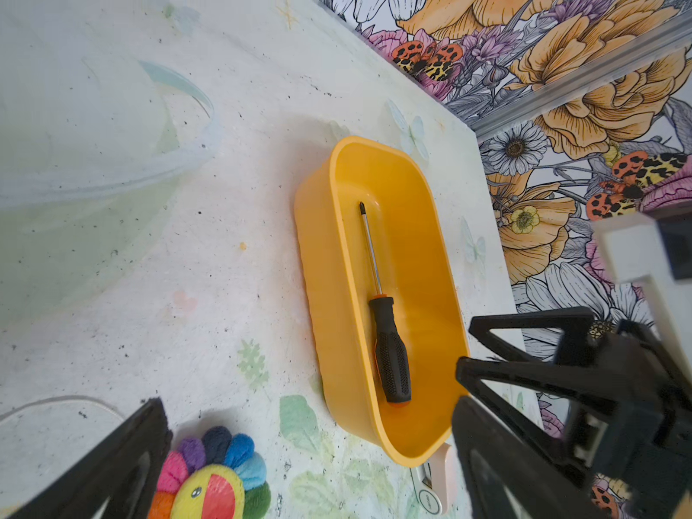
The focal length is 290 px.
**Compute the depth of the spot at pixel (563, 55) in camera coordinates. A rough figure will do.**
618 mm

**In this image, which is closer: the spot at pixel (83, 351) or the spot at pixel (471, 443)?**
the spot at pixel (471, 443)

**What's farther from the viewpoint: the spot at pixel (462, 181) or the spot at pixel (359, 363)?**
the spot at pixel (462, 181)

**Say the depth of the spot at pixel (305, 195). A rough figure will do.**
251 mm

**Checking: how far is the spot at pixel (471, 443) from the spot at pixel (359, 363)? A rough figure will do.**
123 mm

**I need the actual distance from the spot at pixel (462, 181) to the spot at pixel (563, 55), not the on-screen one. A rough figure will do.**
300 mm

